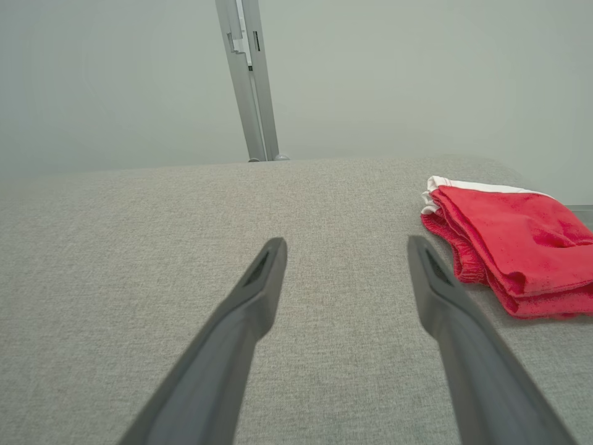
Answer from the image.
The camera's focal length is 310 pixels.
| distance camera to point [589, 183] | 73.8 cm |
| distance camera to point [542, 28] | 54.8 cm |
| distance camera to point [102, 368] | 22.0 cm |
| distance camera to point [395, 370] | 19.8 cm |
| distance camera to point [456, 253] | 25.5 cm |
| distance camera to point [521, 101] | 63.6 cm |
